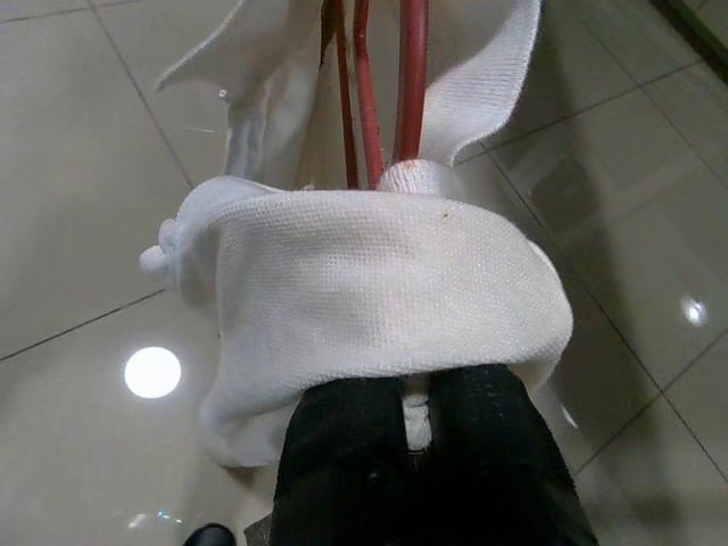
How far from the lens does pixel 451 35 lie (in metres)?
0.108

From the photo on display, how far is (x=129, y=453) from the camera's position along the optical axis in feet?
2.030

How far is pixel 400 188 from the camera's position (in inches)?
3.19

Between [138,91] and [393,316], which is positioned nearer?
[393,316]

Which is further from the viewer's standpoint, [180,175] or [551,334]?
[180,175]

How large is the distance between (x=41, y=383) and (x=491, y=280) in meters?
0.729

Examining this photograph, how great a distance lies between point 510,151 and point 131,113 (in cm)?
79.6

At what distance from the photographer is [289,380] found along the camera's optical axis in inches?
2.80

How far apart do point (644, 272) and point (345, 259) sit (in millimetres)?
1135

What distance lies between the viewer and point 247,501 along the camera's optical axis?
2.093 ft

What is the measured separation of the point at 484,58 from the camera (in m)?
0.109

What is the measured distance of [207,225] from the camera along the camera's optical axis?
3.32 inches

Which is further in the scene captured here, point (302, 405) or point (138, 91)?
point (138, 91)

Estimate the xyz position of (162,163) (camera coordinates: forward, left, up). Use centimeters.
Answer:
(79.4, 34.8, 18.0)

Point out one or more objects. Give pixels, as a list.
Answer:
- red hanger (407, 80)

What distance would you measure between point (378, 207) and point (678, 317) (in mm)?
1158

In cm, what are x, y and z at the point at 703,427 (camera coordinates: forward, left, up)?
(90.8, -68.3, -32.1)

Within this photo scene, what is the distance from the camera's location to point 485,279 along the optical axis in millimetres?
69
